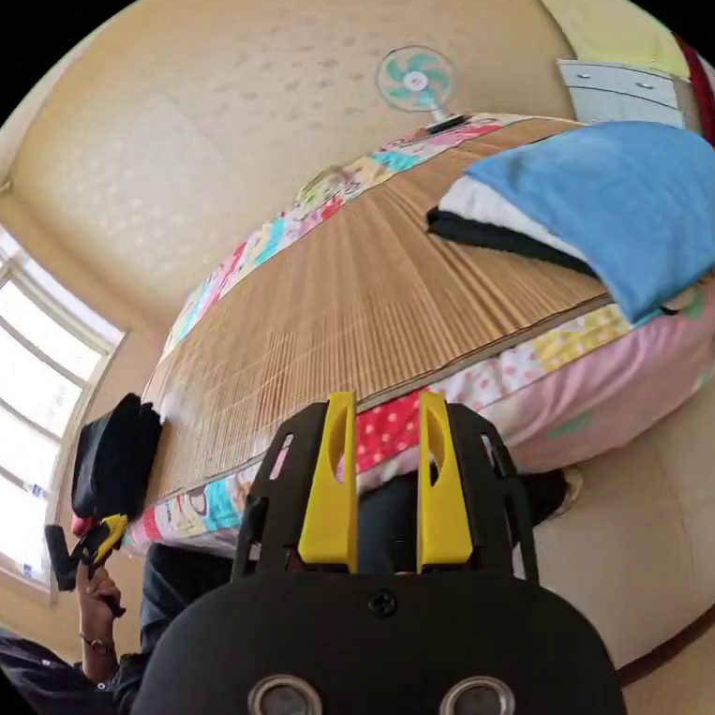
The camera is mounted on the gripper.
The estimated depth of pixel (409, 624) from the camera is 3.2 cm.
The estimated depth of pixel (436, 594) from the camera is 3.6 cm.
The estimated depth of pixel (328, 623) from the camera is 3.3 cm.
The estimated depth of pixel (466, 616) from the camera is 3.1 cm.
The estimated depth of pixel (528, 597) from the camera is 3.1 cm.
